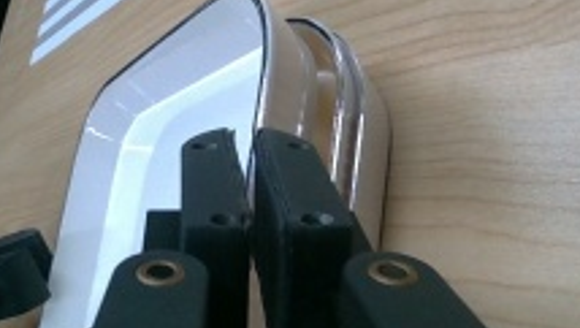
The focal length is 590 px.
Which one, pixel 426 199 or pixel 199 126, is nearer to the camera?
pixel 426 199

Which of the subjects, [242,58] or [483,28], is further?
[242,58]

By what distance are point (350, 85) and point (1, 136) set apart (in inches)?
17.25

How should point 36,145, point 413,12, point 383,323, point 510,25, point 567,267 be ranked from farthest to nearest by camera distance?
point 36,145 > point 413,12 > point 510,25 > point 567,267 > point 383,323

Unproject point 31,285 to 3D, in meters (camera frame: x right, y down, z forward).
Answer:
(-0.098, 0.046, 0.212)

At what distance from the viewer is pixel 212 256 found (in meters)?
0.076

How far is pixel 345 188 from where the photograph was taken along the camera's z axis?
0.123m

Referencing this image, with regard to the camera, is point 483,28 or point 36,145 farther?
point 36,145

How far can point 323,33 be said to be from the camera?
0.146m

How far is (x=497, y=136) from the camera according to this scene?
13.3cm

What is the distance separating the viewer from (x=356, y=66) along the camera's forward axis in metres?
0.140

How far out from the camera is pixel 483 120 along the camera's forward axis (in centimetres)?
13.6

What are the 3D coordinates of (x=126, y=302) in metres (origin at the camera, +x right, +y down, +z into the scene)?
(-0.018, 0.015, 0.063)

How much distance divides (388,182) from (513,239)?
0.032 m

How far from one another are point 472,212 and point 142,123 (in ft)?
0.477

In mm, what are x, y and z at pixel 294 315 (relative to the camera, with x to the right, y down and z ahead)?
(0, 20, 78)

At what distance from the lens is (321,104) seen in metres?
0.127

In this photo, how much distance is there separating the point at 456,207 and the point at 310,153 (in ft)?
0.174

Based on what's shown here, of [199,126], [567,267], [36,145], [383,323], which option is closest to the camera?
[383,323]

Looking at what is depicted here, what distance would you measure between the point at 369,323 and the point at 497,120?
81 millimetres

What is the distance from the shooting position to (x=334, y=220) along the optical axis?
3.03 inches

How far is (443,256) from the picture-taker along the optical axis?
134 millimetres

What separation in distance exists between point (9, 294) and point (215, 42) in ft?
0.407
